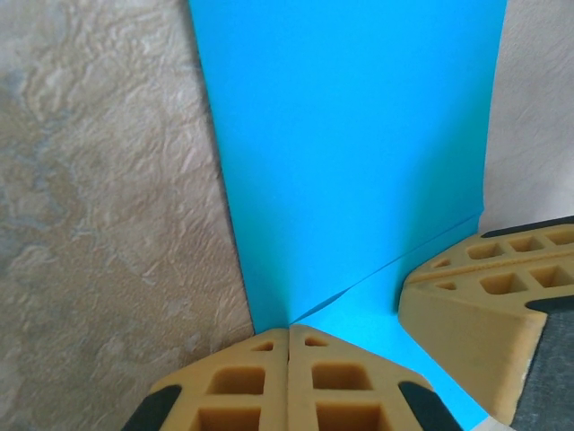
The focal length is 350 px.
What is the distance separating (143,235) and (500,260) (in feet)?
0.33

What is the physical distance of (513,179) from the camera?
14.0 cm

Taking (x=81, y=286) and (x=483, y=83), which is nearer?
(x=81, y=286)

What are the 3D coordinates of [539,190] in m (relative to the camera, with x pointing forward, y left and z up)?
(0.156, -0.116, 0.010)

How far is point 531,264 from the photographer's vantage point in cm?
10.1

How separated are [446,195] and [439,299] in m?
0.04

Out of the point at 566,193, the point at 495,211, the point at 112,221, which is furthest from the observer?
the point at 566,193

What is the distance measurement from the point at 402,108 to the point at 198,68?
55 millimetres

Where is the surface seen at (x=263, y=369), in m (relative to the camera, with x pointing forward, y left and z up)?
(0.070, 0.004, -0.032)

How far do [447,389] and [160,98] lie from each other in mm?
170

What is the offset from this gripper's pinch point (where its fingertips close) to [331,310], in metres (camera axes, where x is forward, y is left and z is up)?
(0.006, -0.013, 0.007)

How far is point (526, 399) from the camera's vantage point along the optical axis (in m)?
0.09

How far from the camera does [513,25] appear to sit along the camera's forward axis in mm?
110

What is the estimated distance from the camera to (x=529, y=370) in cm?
8.6

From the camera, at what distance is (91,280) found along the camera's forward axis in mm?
63

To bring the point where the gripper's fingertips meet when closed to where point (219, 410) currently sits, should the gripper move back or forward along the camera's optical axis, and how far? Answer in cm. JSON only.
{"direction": "back", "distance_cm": 3.5}

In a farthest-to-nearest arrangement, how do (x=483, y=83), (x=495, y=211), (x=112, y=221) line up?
(x=495, y=211) → (x=483, y=83) → (x=112, y=221)

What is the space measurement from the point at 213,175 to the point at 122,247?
0.85 inches

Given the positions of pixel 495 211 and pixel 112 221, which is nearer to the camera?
pixel 112 221

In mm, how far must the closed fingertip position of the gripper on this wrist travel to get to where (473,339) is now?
51

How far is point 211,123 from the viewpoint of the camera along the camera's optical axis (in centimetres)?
6.7

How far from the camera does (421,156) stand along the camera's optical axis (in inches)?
4.02

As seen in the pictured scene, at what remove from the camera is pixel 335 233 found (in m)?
0.09

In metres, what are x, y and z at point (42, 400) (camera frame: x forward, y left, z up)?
(0.064, 0.044, -0.035)

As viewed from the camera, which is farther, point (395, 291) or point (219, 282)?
point (395, 291)

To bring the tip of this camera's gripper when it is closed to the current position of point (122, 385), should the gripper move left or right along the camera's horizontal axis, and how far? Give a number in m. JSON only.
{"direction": "left", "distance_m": 0.034}

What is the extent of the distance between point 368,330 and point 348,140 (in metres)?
0.06
